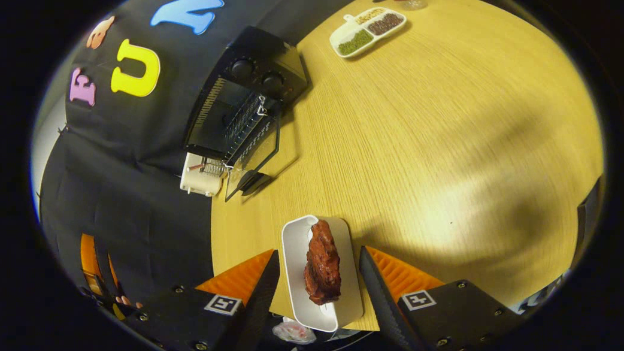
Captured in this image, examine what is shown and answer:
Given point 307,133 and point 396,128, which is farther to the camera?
point 307,133

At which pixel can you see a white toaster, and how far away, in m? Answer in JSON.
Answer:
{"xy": [200, 176], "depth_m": 0.634}

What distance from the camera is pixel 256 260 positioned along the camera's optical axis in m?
0.12

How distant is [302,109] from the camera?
0.35 metres

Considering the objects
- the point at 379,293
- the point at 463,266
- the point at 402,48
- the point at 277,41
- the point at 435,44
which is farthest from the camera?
the point at 277,41

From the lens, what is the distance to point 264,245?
1.182 ft

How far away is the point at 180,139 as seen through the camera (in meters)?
0.81

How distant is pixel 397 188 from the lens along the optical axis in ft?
0.58

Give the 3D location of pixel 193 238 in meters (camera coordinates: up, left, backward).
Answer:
(-0.495, 0.821, -1.087)

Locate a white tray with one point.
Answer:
(295, 252)

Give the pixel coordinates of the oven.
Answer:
(247, 95)

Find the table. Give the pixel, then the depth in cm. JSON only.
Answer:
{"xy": [438, 132], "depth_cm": 15.1}

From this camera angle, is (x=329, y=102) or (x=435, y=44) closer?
(x=435, y=44)

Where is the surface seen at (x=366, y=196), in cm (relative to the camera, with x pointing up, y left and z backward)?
(-2.6, -6.0, -20.6)

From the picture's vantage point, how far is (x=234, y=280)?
0.09 metres

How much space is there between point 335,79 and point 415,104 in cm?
17.6

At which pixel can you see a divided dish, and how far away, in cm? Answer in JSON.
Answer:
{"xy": [367, 29], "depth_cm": 23.4}

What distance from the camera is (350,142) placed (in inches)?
9.58

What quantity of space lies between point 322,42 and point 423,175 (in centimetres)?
44.4

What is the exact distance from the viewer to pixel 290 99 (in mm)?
359

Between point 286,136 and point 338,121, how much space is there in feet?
0.47

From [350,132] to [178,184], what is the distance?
1.14 metres
